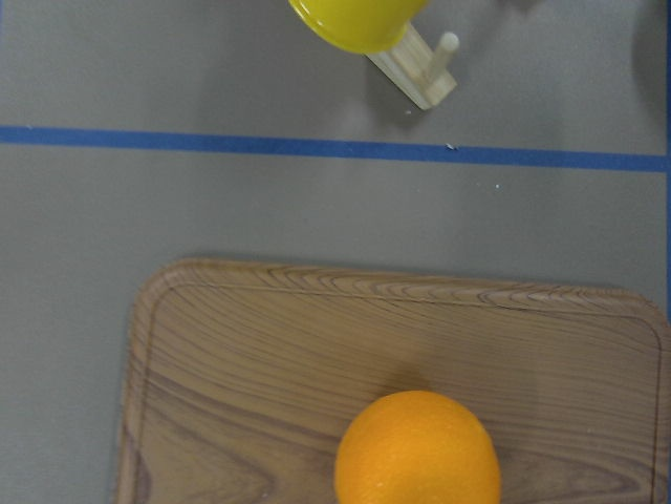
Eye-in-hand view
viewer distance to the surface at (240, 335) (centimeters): 26.0
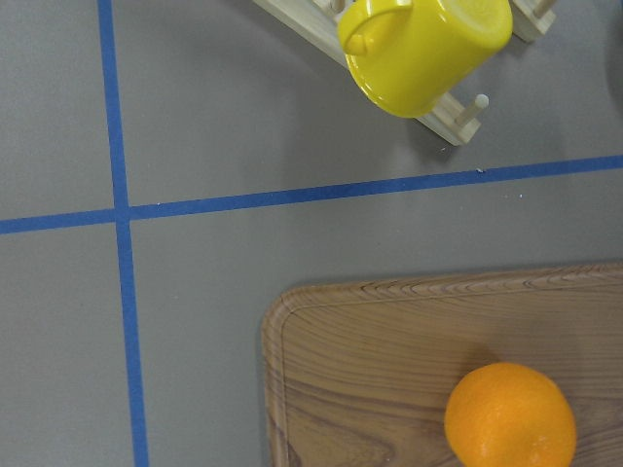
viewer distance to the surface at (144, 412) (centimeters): 31.9
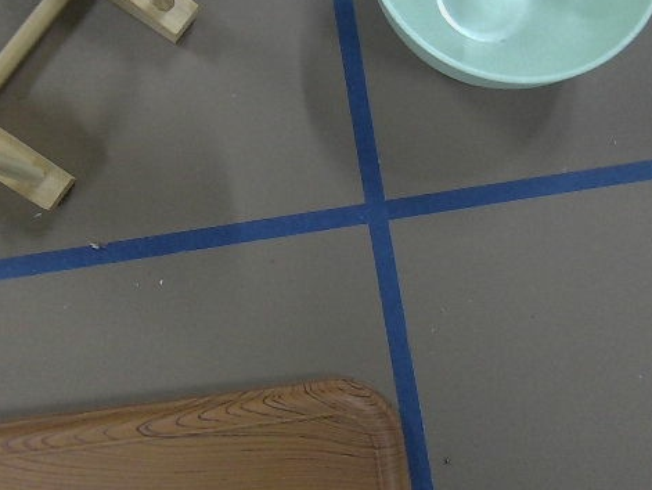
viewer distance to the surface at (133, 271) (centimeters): 31.2
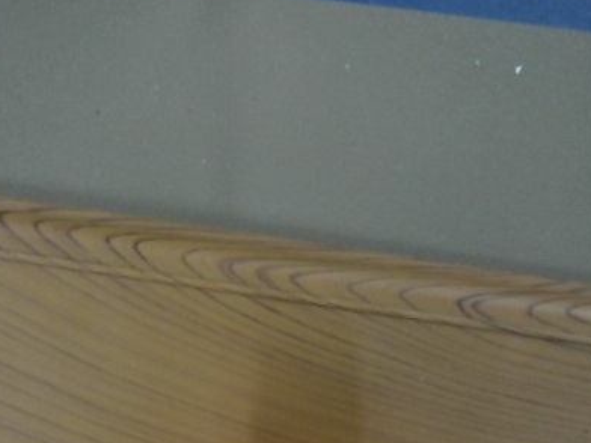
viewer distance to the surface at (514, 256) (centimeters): 19.2
